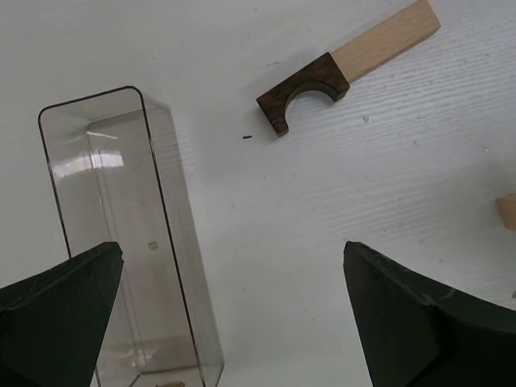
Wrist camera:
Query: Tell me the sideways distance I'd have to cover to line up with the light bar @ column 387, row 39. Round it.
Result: Right: 11 cm
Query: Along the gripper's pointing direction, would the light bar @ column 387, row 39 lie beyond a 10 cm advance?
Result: Yes
